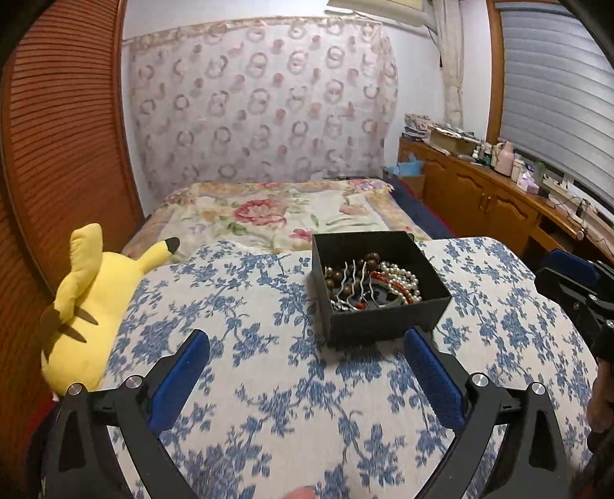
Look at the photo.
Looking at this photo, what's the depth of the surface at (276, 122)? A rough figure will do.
181 cm.
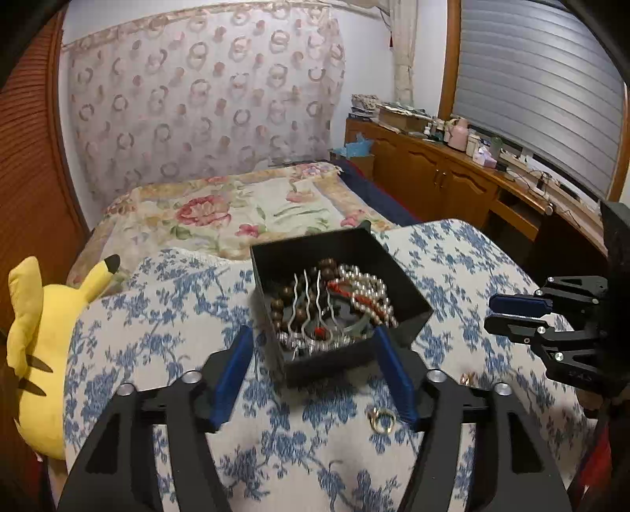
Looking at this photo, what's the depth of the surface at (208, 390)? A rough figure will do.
7 cm.
